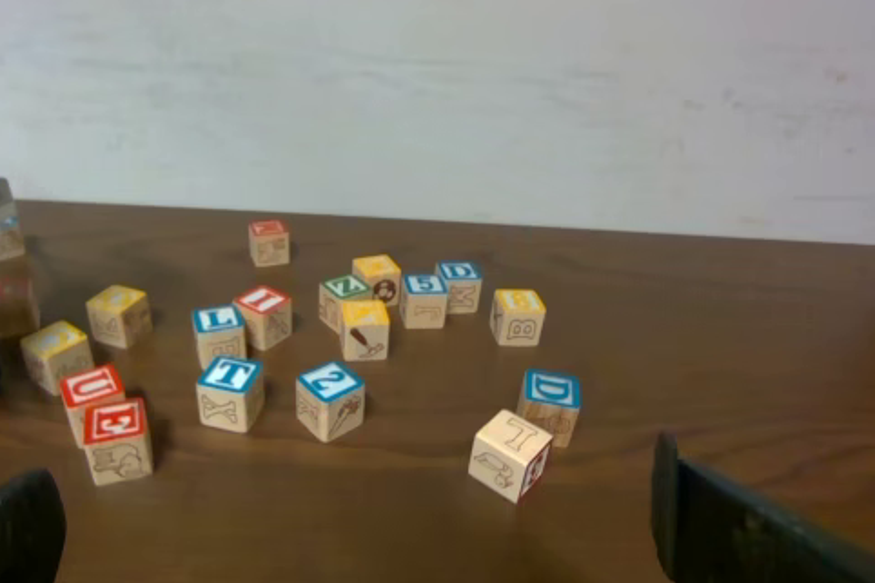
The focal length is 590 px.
(1) Suppose the cow cube at [231, 385] is moved to where the red-lettered cube at [93, 389] now sits. Which way does it go in the image, left or right?
Solution: Left.
(2) Seen from the camera, to align the gripper with the red-lettered cube at [93, 389], should I move the gripper right or left?
Solution: Left.
